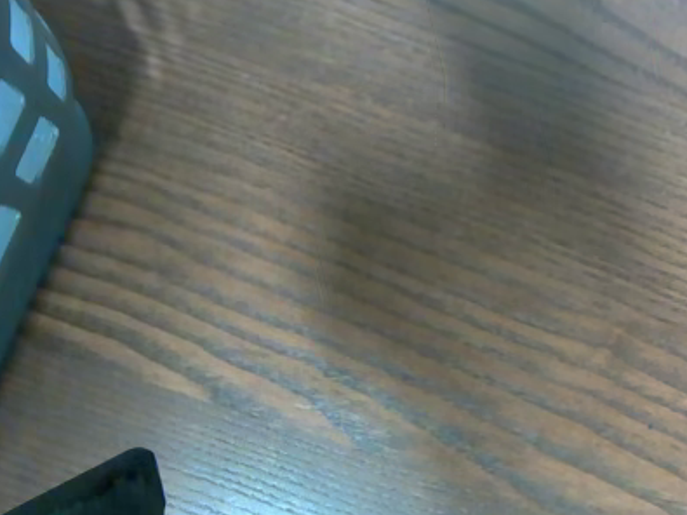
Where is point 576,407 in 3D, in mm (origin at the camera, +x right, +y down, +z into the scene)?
(97, 63, 222)

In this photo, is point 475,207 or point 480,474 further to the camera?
point 475,207

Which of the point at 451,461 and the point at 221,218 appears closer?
the point at 451,461

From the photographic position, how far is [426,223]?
243 millimetres

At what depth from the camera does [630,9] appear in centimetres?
26.1

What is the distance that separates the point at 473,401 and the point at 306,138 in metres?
0.134

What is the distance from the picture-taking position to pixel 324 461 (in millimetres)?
225

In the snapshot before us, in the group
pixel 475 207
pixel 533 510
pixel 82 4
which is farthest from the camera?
pixel 82 4

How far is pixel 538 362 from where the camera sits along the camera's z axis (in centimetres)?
22.7

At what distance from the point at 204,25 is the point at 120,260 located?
0.365 feet

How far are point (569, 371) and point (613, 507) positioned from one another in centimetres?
5.8

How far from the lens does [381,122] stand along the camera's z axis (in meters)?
0.254

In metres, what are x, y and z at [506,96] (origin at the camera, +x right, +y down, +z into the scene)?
(0.075, -0.074, 0.254)

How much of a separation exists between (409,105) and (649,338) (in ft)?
0.484

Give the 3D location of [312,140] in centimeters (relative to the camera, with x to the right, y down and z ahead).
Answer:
(-1.3, -5.1, 25.4)

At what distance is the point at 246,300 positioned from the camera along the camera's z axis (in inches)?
9.47

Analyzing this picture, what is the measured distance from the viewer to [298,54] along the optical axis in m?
0.264

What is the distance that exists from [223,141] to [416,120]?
0.277 ft

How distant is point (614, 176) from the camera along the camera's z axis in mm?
243

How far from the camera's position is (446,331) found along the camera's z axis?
0.763 feet

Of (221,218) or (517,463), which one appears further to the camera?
(221,218)

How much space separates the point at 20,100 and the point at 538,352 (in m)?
0.202

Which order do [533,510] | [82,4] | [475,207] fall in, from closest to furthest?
[533,510], [475,207], [82,4]
